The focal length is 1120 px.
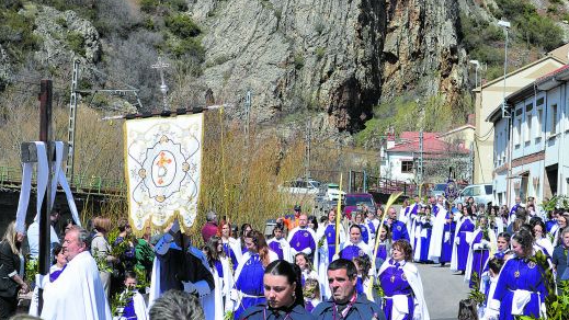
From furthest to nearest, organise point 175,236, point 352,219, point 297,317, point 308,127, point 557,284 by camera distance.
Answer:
1. point 308,127
2. point 352,219
3. point 175,236
4. point 557,284
5. point 297,317

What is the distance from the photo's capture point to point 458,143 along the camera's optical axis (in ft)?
259

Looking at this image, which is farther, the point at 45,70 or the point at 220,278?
the point at 45,70

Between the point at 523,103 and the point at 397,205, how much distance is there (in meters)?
12.3

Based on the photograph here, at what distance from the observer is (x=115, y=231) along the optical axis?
50.4 feet

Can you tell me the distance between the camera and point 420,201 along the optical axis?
3195 cm

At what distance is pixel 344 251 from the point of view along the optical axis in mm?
16171

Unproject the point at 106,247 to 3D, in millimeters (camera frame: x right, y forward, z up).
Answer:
(-2026, 12770, -994)

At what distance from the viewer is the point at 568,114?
3701 cm

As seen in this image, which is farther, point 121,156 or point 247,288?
point 121,156

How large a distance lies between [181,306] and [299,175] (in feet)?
126

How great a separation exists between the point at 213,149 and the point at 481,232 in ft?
47.4

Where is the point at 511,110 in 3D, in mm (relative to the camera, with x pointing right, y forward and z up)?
(9582, 47230, 2106)

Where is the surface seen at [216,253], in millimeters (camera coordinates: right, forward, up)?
(-1049, 17268, -1446)

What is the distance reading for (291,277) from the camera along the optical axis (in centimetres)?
675

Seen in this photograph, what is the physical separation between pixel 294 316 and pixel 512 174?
4088cm

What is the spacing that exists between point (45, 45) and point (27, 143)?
7063 cm

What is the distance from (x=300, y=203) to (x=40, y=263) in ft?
102

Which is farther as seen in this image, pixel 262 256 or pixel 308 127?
pixel 308 127

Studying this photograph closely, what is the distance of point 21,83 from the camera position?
6772cm

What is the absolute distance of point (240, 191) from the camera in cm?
3738

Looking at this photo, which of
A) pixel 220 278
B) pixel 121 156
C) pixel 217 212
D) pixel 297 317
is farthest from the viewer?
pixel 121 156

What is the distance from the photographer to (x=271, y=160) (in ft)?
131
